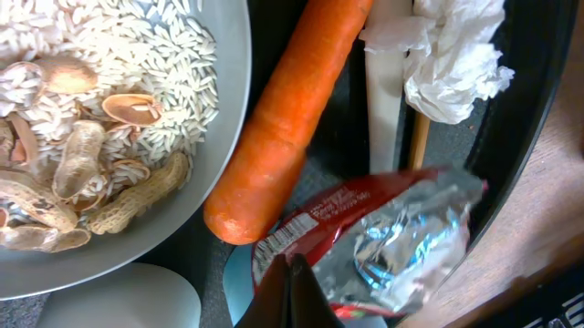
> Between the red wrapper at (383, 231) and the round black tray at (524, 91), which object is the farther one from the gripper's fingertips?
round black tray
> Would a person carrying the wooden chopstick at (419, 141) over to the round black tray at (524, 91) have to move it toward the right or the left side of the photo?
right
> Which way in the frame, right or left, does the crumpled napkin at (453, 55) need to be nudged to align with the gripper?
left
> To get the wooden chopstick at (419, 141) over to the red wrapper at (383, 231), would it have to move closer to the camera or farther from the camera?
closer
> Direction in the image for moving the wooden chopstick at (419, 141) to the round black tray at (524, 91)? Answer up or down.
up
